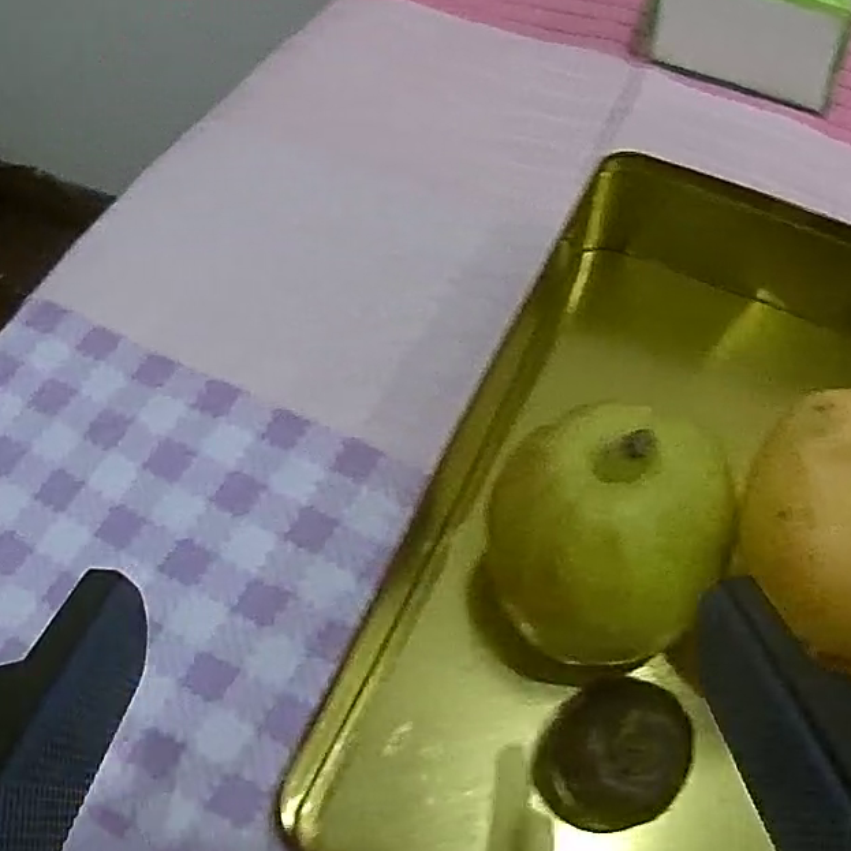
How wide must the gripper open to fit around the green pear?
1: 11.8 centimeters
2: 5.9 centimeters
2: 5.9 centimeters
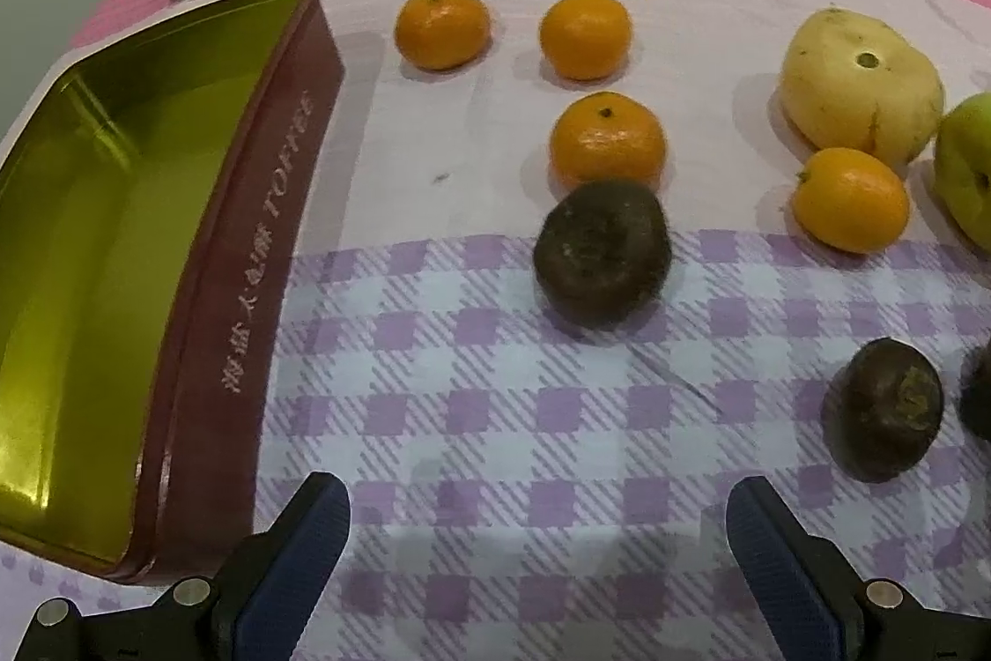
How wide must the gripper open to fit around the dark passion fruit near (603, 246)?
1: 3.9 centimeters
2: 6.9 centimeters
1: 3.9 centimeters
